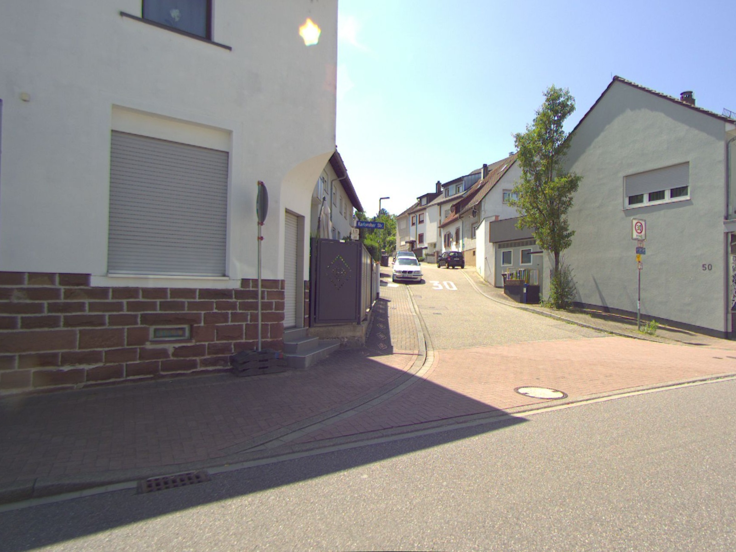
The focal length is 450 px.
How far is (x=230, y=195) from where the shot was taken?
7594mm

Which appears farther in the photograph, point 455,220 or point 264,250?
point 455,220

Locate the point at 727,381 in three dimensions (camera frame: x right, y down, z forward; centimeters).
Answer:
(606, 171, 726)

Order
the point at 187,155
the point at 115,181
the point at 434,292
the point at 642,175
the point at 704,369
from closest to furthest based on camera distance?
the point at 115,181 < the point at 187,155 < the point at 704,369 < the point at 642,175 < the point at 434,292

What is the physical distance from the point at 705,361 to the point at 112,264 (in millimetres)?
11096

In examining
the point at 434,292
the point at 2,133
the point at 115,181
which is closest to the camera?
the point at 2,133

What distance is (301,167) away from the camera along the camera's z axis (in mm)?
8702

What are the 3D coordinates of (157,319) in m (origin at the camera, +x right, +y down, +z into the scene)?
(-3.14, 0.62, 6.98)

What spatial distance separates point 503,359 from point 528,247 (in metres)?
16.9

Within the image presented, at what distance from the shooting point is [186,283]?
7.24 meters

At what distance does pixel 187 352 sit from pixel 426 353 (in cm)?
453

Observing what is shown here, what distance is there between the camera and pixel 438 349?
9.92 metres

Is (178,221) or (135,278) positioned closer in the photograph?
(135,278)

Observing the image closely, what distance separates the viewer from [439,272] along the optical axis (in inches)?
1202

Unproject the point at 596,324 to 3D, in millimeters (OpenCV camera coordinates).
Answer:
(7104, 1453, 13658)

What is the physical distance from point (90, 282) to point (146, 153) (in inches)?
80.7

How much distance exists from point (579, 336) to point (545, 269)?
889cm

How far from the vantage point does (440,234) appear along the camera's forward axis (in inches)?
2017

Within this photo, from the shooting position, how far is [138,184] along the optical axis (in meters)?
7.08

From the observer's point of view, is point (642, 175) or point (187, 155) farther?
point (642, 175)

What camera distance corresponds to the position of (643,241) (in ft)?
53.3

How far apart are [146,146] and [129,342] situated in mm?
2848

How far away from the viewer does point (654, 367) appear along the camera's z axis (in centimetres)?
815
